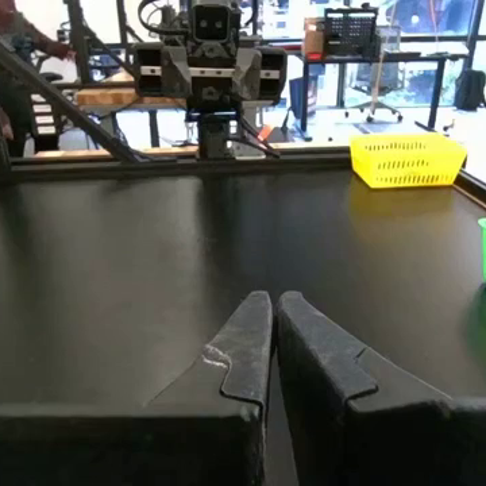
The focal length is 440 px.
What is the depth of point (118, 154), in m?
0.765
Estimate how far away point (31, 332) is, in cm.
36.1
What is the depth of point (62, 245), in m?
0.516
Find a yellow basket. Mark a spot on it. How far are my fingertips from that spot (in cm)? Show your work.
Where the fingertips would meet: at (281, 318), depth ≈ 10.9 cm
Yellow basket: at (408, 161), depth ≈ 65.5 cm
Ahead = object depth − fingertip depth = 65.5 − 10.9 = 54.6 cm
Right of the fingertips ≈ 24.3 cm
Down from the fingertips ≈ -14.3 cm
Total distance = √(ahead² + right² + down²) = √(54.6² + 24.3² + (-14.3)²) = 61.5 cm
